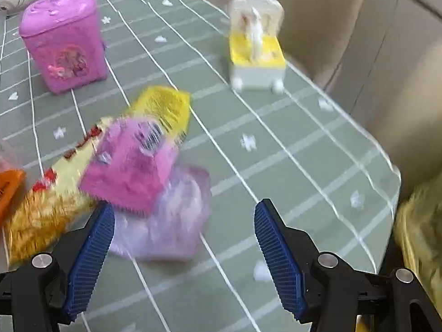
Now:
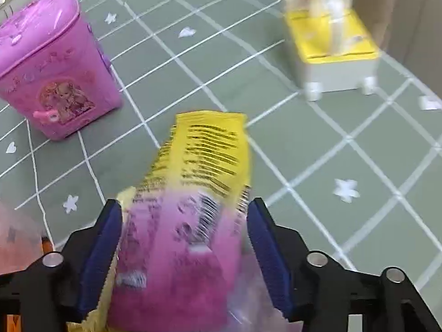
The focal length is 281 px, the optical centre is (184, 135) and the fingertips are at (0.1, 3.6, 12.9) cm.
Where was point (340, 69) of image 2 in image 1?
[257, 72]
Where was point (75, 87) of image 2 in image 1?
[81, 56]
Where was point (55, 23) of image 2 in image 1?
[80, 9]
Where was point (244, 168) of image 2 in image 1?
[183, 122]
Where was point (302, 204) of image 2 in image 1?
[217, 147]
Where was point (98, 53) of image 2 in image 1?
[100, 38]
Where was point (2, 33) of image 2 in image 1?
[40, 7]
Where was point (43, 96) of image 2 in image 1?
[59, 56]
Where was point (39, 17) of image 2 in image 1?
[70, 2]
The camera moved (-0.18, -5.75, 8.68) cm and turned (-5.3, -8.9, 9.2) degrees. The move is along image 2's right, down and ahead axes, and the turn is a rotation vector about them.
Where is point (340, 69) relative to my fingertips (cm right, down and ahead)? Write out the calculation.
In image 1: (257, 72)
Lens distortion: too large to triangulate
Depth by eye ≈ 15.6 cm
Right of the camera ≈ 10.0 cm
Down from the camera ≈ -4.2 cm
From the fingertips = (right, down, depth) - fingertips = (10.0, -4.2, 15.6) - (0.1, 3.6, 12.9) = (9.9, -7.8, 2.7) cm
Would closing now pinch that exact spot? no
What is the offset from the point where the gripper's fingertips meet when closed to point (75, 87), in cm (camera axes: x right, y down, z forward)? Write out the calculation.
In image 1: (81, 56)
Lens distortion: too large to triangulate
Depth by eye ≈ 17.9 cm
Right of the camera ≈ -7.4 cm
Down from the camera ≈ -3.3 cm
From the fingertips = (right, down, depth) - fingertips = (-7.4, -3.3, 17.9) - (0.1, 3.6, 12.9) = (-7.5, -6.9, 5.0) cm
Would closing now pinch that exact spot? no
